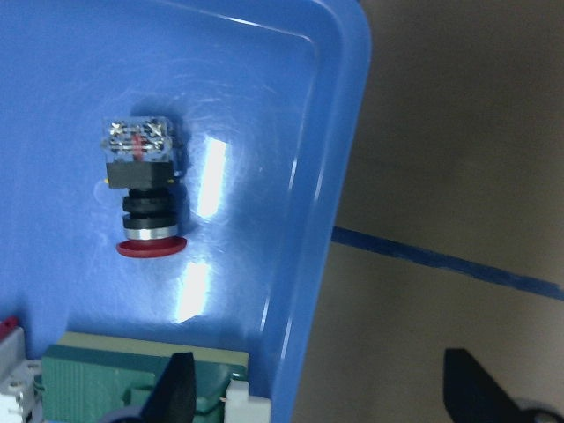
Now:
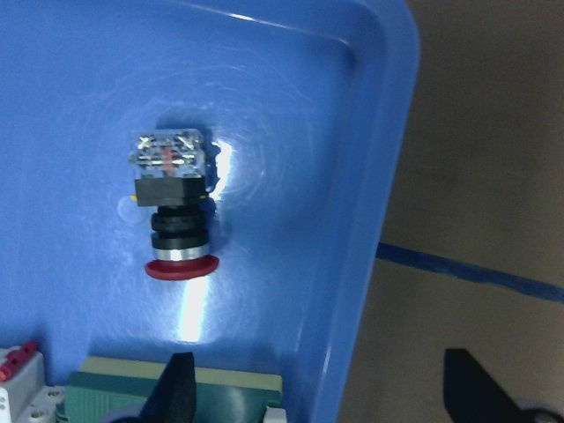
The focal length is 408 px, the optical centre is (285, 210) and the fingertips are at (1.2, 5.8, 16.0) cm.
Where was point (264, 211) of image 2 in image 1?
[231, 196]
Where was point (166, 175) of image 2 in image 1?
[136, 160]
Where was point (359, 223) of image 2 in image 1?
[315, 212]
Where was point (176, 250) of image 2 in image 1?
[145, 230]
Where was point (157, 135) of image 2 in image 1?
[127, 121]
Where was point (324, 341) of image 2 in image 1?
[284, 323]
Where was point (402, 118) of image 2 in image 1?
[355, 113]
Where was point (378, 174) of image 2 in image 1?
[333, 165]
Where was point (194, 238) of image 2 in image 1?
[162, 219]
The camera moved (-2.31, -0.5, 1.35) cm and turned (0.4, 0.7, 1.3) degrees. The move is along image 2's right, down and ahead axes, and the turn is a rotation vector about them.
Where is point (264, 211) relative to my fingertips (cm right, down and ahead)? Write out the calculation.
Same point in image 1: (231, 196)
Lens distortion: small
Corrected for the turn = (231, 196) rotated by (-0.4, -0.7, -1.3) degrees = (226, 200)
Parallax in x = 226 - 264 = -38 px
Pixels from centre = 226 - 285 = -59 px
Depth = (focal length · move right - pixels from centre · move ahead) / parallax = (408 · (-2.31) - (-59) · 1.35) / (-38) = (-942.48 - (-79.65)) / (-38) = -862.83 / (-38) = 22.7 cm
Right of the camera = (x - centre x) · depth / focal length = (264 - 285) · 22.7 / 408 = -1.2 cm
Down from the camera = (y - centre y) · depth / focal length = (211 - 210) · 22.7 / 408 = 0.1 cm
Offset = (right, down, depth) - fingertips = (-1.2, 0.1, 22.7) - (1.2, 5.8, 16.0) = (-2.4, -5.7, 6.7) cm
If I closed now, would that point be between the fingertips? no
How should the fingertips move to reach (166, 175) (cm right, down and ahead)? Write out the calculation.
Same point in image 1: (136, 160)
Lens distortion: small
Corrected for the turn = (136, 160) rotated by (-0.4, -0.7, -1.3) degrees = (129, 166)
Parallax in x = 129 - 166 = -37 px
Pixels from centre = 129 - 285 = -156 px
Depth = (focal length · move right - pixels from centre · move ahead) / parallax = (408 · (-2.31) - (-156) · 1.35) / (-37) = (-942.48 - (-210.6)) / (-37) = -731.88 / (-37) = 19.8 cm
Right of the camera = (x - centre x) · depth / focal length = (166 - 285) · 19.8 / 408 = -5.8 cm
Down from the camera = (y - centre y) · depth / focal length = (175 - 210) · 19.8 / 408 = -1.7 cm
Offset = (right, down, depth) - fingertips = (-5.8, -1.7, 19.8) - (1.2, 5.8, 16.0) = (-7.0, -7.5, 3.8) cm
If I closed now, would that point be between the fingertips? no
